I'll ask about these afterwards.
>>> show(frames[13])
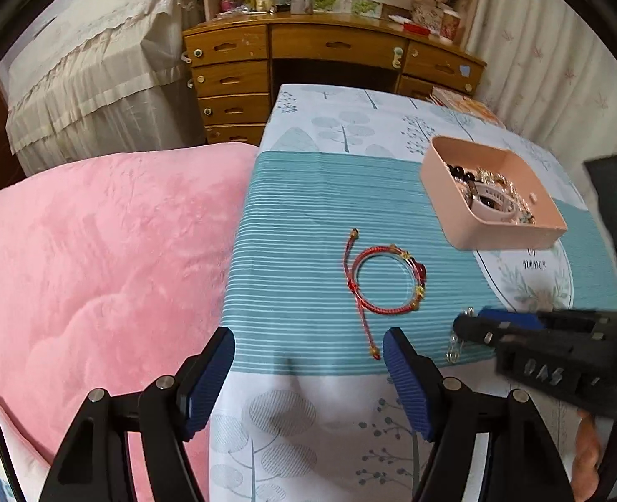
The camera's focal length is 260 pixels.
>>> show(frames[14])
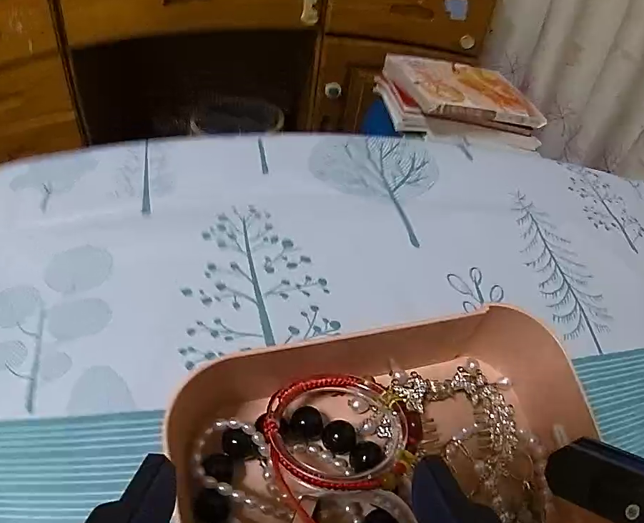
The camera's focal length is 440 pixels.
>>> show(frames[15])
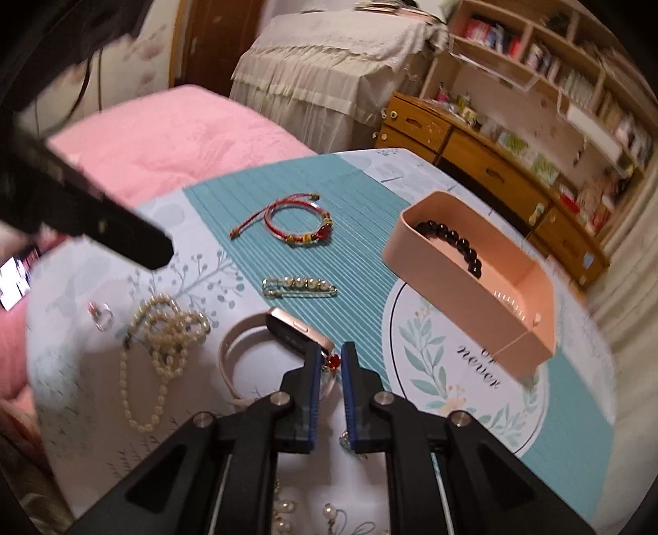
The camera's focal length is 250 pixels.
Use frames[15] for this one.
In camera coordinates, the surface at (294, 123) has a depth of 127.3 centimeters.
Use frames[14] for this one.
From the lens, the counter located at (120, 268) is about 23.5 centimeters away.
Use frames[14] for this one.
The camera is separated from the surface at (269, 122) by 109.9 centimeters.
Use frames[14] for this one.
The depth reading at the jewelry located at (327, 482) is 14.8 centimeters.
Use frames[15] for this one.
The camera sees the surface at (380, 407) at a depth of 7.5 centimeters.
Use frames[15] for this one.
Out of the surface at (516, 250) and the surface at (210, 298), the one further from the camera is the surface at (516, 250).
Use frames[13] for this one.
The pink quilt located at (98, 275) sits 32.3 centimeters from the camera.
